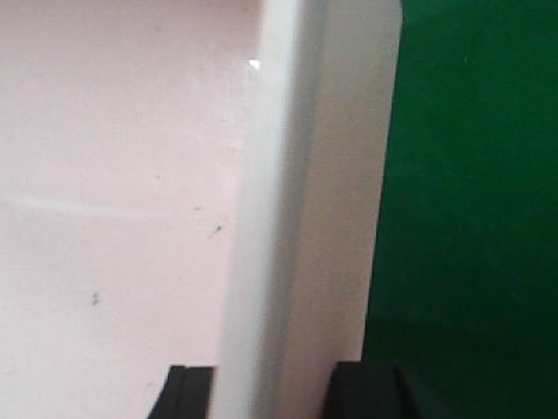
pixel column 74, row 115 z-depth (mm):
200
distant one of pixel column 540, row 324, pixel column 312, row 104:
pixel column 540, row 324
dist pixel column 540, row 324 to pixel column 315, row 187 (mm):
277
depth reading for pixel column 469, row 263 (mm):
364
